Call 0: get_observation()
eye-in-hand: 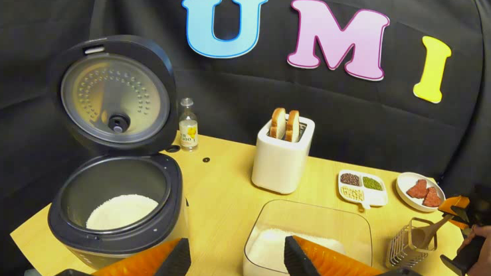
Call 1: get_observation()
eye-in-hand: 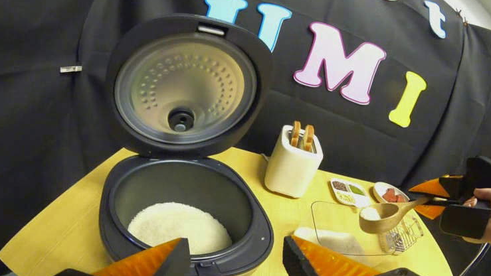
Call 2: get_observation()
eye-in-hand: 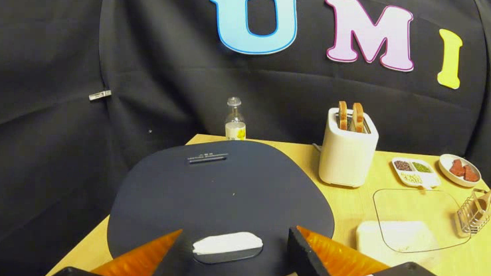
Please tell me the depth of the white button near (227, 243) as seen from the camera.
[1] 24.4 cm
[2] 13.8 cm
[2] 13.8 cm
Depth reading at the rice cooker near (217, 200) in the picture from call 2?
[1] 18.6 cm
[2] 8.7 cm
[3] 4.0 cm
[1] 18.6 cm
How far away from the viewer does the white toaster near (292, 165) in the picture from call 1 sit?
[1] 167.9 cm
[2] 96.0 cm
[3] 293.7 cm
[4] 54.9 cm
[4] 54.9 cm
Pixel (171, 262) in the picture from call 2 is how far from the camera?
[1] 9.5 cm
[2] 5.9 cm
[1] 9.5 cm
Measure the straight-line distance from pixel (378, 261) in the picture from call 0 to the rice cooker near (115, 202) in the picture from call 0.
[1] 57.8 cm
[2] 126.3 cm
[1] 57.8 cm
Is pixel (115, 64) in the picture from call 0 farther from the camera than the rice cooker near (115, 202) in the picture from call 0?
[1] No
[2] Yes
[1] No
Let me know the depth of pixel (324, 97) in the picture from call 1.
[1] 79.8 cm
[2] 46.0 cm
[1] 79.8 cm
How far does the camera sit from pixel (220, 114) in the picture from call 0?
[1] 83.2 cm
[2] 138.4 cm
[1] 83.2 cm
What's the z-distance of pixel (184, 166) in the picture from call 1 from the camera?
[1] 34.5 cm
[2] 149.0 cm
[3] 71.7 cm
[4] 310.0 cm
[1] 34.5 cm
